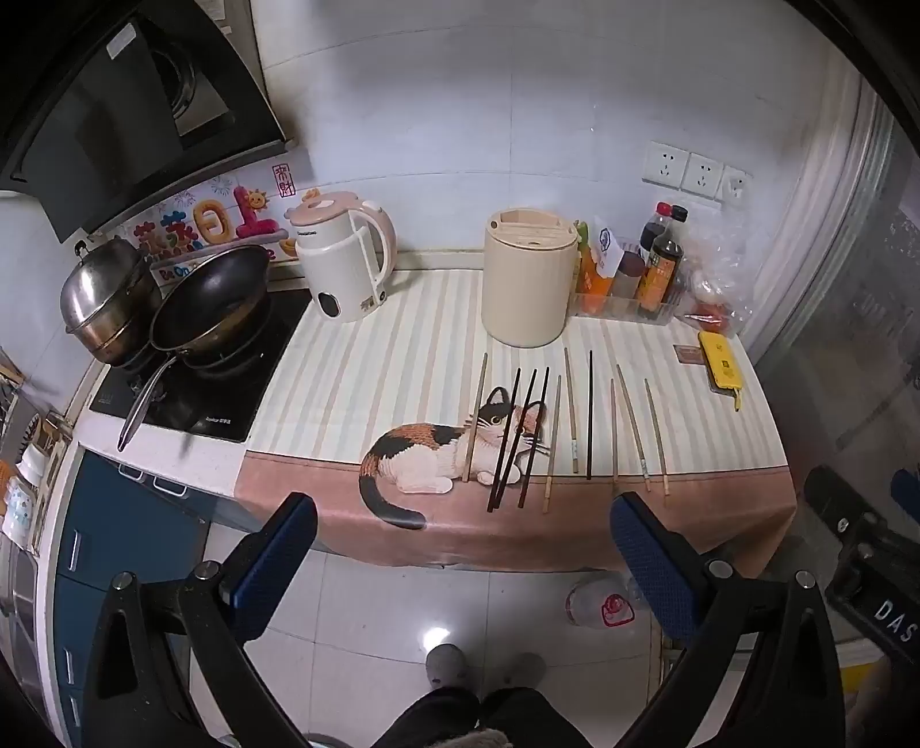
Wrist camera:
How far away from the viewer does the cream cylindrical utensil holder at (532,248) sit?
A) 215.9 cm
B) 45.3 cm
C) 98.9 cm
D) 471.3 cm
B
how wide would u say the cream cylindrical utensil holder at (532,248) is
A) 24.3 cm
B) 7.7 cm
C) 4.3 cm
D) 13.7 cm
D
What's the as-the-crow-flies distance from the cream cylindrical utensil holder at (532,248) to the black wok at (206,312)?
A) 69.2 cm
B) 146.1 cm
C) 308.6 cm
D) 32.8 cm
A
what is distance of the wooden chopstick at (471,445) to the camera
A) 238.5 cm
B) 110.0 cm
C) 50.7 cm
C
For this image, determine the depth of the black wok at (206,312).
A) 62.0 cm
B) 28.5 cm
A
